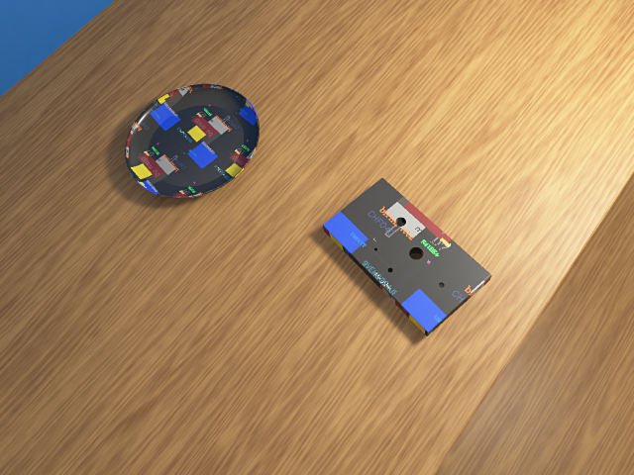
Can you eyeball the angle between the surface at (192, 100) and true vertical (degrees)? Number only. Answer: 70
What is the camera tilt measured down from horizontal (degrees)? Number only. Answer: 63
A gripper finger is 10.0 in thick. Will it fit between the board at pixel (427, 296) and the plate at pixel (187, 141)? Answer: nope
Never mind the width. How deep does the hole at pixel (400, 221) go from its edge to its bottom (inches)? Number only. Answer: 0.6
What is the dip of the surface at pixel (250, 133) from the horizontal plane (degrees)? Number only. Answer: 22
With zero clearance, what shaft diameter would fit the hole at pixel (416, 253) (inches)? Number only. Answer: 0.7
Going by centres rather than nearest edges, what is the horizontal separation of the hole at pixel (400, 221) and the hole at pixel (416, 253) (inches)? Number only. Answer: 1.9
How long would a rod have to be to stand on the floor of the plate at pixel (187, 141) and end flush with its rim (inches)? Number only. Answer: 0.7
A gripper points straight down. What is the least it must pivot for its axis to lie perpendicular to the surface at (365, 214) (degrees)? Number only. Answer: 0
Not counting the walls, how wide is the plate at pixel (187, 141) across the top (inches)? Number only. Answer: 7.9
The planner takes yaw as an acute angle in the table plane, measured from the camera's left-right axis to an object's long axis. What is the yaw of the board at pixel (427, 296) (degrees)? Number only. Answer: 51
